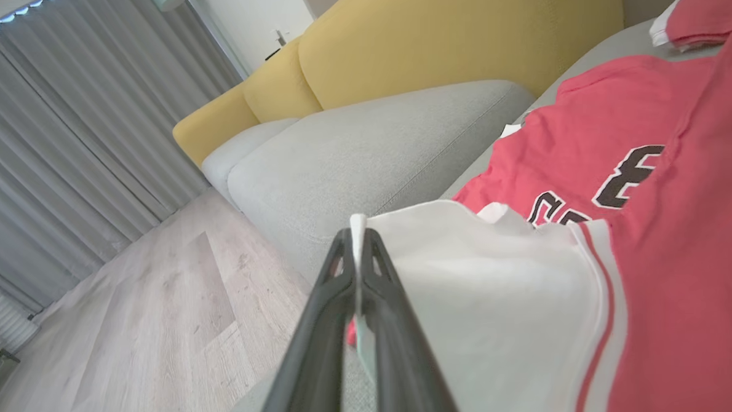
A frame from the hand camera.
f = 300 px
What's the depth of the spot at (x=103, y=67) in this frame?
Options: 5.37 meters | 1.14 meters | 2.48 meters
2.48 meters
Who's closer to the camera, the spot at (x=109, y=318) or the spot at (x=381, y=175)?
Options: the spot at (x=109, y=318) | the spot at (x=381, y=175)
the spot at (x=381, y=175)
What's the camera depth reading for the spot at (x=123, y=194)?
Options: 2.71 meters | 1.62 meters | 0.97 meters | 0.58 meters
2.71 meters
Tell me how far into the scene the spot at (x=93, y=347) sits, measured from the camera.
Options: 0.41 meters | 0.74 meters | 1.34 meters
1.34 meters
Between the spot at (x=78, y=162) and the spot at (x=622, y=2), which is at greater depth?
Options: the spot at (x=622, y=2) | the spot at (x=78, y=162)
the spot at (x=78, y=162)
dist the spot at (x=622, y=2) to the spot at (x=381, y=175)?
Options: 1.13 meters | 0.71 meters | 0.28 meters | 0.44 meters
0.71 meters
